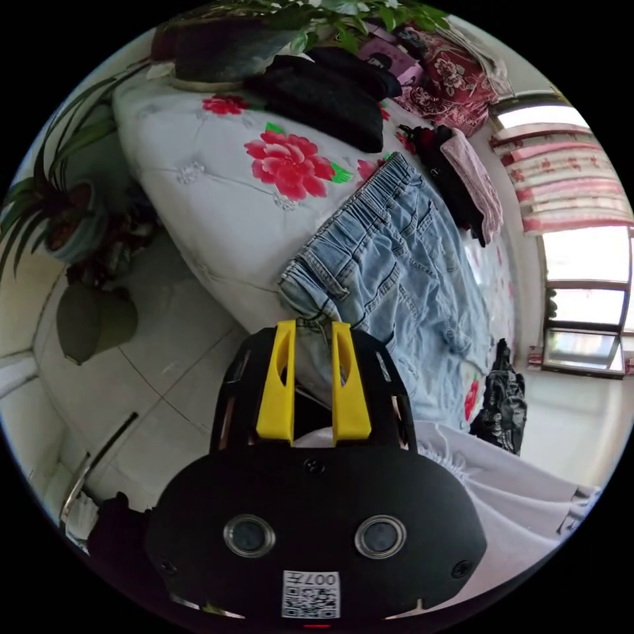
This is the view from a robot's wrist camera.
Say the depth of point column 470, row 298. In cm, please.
47.9cm.
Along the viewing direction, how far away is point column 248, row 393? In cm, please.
It's roughly 7.4cm from the lens.
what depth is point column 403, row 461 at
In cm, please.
That's 4.6cm.
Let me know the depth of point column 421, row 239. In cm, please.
32.6cm from the camera.
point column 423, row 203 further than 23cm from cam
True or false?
true
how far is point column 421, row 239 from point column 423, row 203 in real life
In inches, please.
I get 3.4in.
